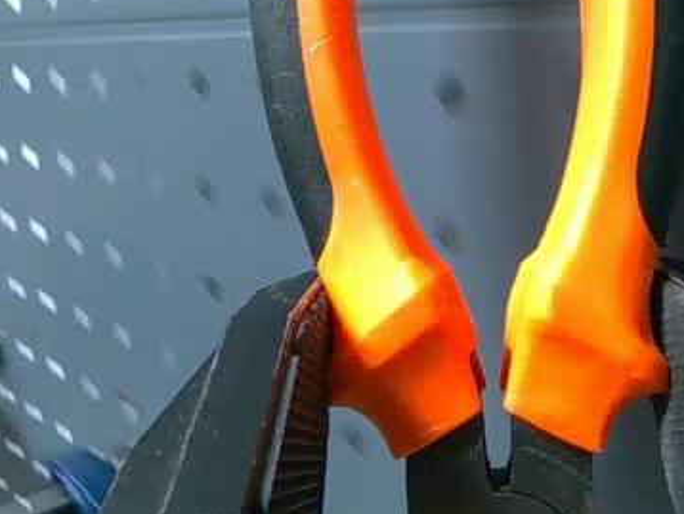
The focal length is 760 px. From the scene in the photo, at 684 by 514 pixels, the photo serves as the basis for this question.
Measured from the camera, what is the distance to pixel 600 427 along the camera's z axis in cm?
8.3

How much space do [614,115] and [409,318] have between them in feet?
0.106

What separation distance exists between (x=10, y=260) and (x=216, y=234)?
11.3 centimetres

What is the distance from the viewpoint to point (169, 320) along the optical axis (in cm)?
20.0

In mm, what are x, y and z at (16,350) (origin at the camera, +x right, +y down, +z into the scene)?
(-112, 32, 272)

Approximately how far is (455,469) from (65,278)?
0.575ft

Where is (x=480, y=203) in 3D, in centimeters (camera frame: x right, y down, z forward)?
(2.3, -0.9, 12.5)

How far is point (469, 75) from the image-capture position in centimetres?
12.0

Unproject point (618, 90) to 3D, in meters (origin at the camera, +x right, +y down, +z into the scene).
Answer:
(0.031, -0.019, 0.082)

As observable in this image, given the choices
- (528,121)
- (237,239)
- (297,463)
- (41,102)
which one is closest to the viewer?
(297,463)

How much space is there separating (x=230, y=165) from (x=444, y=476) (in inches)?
3.91

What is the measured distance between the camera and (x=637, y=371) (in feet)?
0.267

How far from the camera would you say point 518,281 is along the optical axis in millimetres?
85

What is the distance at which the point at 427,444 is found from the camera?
0.086 metres

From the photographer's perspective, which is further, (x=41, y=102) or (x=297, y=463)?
(x=41, y=102)

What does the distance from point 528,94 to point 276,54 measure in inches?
1.66

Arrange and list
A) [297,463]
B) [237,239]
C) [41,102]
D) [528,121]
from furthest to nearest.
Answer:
[41,102] > [237,239] > [528,121] > [297,463]

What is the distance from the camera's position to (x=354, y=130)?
0.277 feet

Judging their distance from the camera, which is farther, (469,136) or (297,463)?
(469,136)

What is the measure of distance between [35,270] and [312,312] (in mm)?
188

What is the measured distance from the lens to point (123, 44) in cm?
18.5

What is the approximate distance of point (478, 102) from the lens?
12.0 cm
